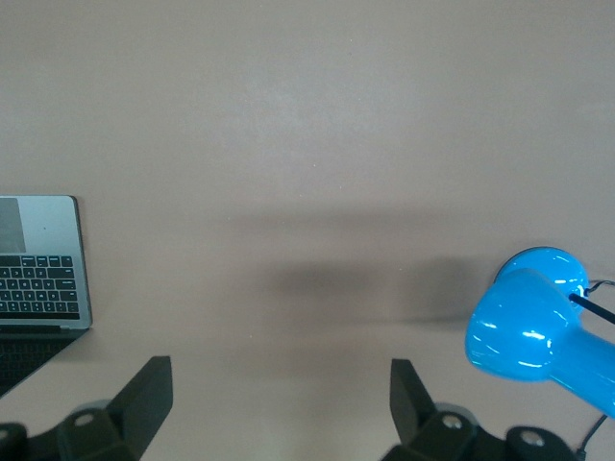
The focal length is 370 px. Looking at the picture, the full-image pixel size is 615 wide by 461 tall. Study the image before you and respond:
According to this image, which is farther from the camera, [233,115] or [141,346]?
[141,346]

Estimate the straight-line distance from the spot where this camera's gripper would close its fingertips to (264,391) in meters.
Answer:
0.490

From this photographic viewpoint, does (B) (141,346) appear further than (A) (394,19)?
Yes

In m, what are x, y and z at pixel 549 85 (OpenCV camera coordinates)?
(0.330, -0.202, 0.508)

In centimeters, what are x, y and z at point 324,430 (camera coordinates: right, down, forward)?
(2.4, 33.3, 61.9)

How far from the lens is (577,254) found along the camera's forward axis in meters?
0.554

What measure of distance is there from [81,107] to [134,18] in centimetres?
14.3

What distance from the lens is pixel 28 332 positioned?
1.914ft

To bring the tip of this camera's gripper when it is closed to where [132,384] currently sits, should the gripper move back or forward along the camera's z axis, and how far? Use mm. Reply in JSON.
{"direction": "back", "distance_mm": 40}

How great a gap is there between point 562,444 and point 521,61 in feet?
1.796

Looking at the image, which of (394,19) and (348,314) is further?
(348,314)

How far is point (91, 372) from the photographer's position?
0.605 metres

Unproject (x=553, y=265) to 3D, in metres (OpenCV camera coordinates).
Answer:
(0.364, 0.050, 0.549)

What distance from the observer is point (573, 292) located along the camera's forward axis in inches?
21.80

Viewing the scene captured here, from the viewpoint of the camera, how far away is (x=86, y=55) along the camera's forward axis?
509mm

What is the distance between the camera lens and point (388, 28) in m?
0.497

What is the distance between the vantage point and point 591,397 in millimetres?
290

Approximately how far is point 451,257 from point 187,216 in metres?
0.398

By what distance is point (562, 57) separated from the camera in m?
0.500

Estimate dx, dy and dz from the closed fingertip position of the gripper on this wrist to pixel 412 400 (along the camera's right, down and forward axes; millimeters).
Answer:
(43, -7, -48)

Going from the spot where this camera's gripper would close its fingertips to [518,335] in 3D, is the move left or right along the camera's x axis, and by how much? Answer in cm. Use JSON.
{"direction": "right", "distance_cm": 19.4}

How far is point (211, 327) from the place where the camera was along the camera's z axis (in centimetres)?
58.5

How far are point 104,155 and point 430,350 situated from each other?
0.576 metres

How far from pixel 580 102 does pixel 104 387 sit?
2.776 ft

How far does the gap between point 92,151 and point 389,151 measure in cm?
42.8

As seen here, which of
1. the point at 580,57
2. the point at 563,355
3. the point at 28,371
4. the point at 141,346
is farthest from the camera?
the point at 141,346

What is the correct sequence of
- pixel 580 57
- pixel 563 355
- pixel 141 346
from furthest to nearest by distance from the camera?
pixel 141 346 > pixel 580 57 > pixel 563 355
